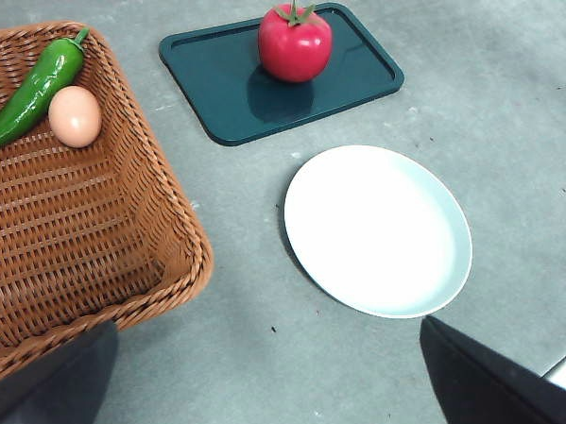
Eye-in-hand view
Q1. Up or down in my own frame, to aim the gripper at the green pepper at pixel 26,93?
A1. Move the gripper up.

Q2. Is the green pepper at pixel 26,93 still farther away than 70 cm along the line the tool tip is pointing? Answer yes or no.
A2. no

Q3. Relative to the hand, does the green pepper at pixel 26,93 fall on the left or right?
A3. From what I can see, left.

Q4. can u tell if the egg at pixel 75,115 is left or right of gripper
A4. Should be left.

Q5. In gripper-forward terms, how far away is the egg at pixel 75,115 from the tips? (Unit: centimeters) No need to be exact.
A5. Looks like 28 cm.

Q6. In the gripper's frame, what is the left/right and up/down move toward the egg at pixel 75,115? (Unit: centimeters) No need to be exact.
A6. The gripper should go 17 cm to the left and 3 cm up.

